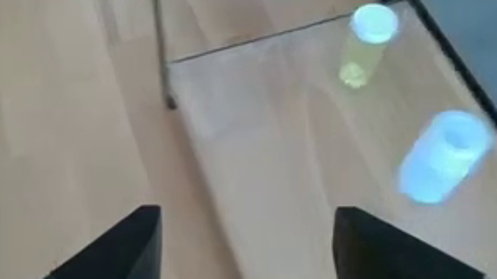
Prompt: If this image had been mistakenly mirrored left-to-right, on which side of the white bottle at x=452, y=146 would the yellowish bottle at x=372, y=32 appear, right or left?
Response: right

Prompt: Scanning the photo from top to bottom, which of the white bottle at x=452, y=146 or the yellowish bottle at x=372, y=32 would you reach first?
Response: the yellowish bottle

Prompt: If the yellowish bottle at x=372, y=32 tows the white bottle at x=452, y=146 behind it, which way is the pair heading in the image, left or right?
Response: left

